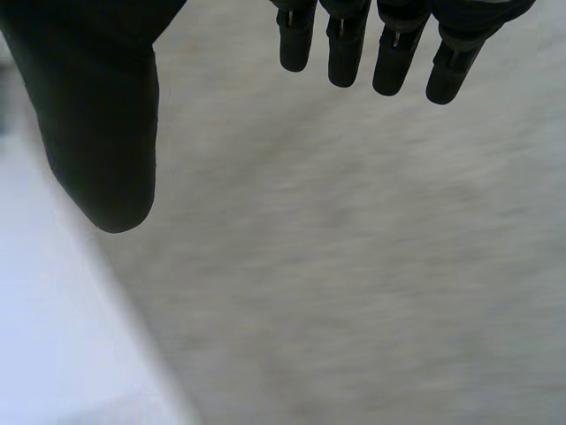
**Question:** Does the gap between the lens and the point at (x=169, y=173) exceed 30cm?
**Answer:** Yes.

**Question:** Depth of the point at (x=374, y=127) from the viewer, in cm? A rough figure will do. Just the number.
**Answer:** 61

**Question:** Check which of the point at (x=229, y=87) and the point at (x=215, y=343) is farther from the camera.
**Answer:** point at (x=229, y=87)

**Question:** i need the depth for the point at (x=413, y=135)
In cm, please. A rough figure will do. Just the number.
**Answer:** 59

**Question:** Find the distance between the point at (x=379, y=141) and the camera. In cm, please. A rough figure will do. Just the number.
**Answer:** 60

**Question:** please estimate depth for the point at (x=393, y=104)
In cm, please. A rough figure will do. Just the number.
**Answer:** 61

